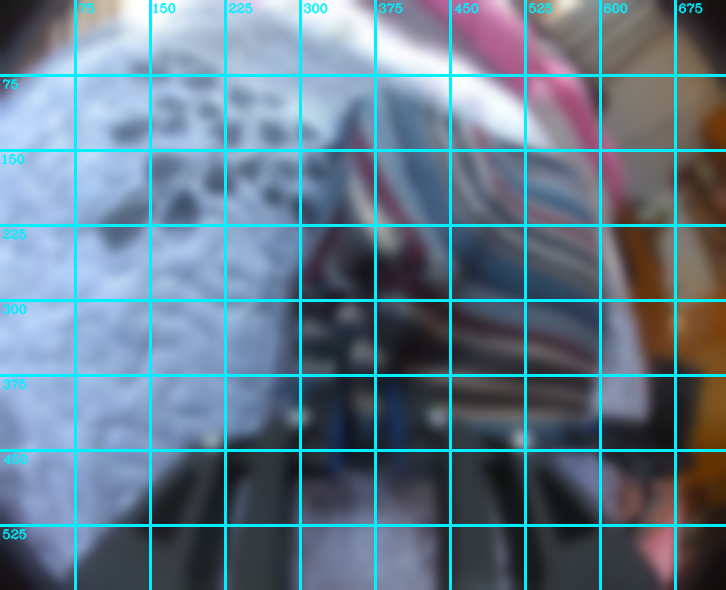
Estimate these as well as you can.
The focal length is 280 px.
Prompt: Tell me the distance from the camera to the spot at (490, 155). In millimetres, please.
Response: The camera is 167 mm from the spot at (490, 155).

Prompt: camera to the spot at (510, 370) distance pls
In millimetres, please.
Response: Close to 128 mm.

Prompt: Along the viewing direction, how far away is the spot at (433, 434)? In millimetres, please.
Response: 73 mm.

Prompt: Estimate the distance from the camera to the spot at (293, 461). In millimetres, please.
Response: Estimated at 65 mm.

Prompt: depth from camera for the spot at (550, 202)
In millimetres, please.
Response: 184 mm.

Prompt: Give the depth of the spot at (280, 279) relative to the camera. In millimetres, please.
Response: Close to 135 mm.

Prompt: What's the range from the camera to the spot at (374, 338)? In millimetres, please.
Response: The spot at (374, 338) sits about 104 mm away.

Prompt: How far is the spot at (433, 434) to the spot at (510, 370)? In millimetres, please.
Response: The distance is about 78 mm.

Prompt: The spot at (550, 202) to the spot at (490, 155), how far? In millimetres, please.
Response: Looks like 70 mm.

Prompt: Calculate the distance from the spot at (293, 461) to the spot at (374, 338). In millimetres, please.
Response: Roughly 54 mm in a straight line.

